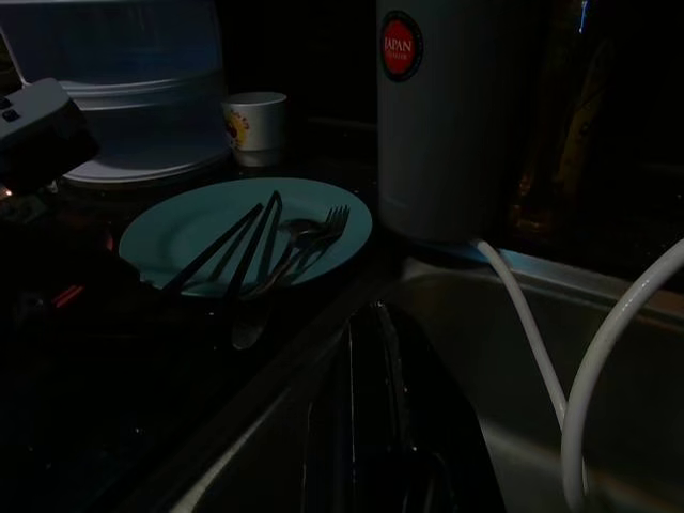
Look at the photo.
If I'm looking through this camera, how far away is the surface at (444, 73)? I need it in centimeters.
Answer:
31.7cm.
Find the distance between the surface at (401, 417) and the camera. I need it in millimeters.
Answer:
69mm.
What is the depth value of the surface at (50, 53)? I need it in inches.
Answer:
18.5in.
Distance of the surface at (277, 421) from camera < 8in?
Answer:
No.
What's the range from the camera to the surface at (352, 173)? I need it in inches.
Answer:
21.9in.
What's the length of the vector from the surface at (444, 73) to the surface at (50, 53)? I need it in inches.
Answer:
17.1in.
